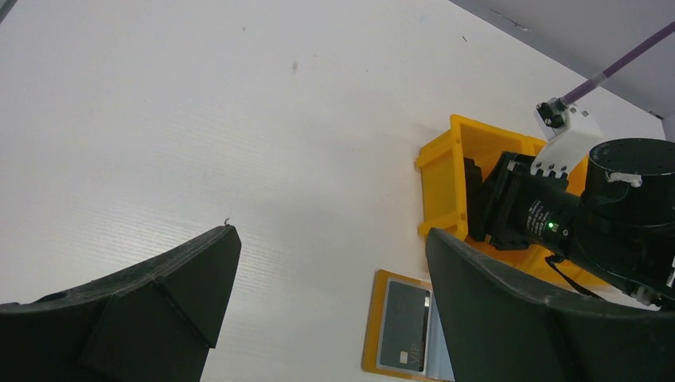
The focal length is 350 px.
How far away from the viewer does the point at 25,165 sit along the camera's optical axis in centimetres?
28.3

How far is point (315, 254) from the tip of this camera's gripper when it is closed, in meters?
0.216

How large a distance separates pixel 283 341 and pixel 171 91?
0.896ft

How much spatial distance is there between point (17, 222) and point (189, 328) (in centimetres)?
26.8

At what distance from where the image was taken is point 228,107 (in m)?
0.370

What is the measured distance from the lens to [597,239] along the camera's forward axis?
26.7 cm

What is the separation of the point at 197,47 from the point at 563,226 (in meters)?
0.406

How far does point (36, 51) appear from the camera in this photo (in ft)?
1.024

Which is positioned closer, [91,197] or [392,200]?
[91,197]

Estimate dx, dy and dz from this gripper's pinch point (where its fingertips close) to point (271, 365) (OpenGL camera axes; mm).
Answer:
(-60, -138, -161)

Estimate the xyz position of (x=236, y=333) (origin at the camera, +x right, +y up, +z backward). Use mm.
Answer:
(-94, -123, -308)

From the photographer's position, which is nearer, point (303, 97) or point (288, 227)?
point (288, 227)

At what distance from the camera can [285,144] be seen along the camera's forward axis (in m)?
0.384

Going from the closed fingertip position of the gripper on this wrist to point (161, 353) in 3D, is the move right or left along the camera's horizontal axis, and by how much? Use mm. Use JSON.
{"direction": "left", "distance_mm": 42}

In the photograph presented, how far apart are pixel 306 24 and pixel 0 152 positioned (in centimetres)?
34.4

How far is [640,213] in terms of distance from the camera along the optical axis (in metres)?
0.237

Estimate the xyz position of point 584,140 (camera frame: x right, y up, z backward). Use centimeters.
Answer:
(22.0, 5.0, -31.0)

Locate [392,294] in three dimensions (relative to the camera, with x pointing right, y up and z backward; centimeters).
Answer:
(5.4, -10.8, -37.6)

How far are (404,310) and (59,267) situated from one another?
1.043 ft

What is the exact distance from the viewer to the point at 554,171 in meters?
0.334

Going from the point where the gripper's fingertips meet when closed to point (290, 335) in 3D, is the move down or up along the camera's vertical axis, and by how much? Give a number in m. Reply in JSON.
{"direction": "down", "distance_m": 0.116}

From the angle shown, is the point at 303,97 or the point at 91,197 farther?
the point at 303,97

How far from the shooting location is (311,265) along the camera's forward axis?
0.354 meters

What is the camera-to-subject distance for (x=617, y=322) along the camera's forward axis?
4.5cm

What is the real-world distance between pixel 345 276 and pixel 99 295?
304 mm
